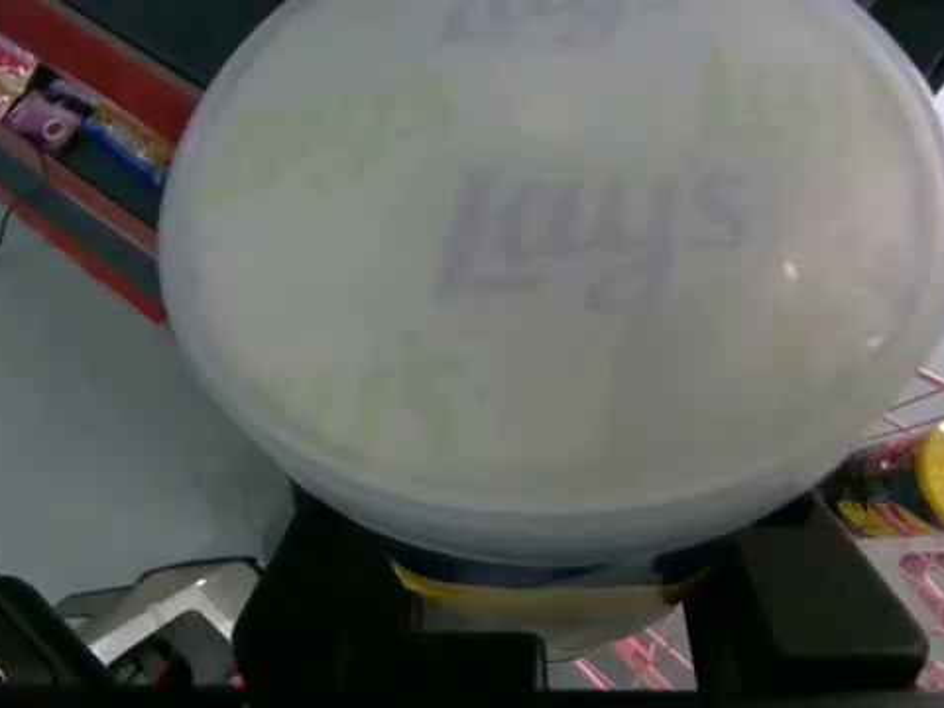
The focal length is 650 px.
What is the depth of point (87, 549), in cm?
113.1
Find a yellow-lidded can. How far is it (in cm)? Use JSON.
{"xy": [941, 482], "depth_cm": 38.0}
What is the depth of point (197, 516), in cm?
114.6
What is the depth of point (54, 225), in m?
1.291
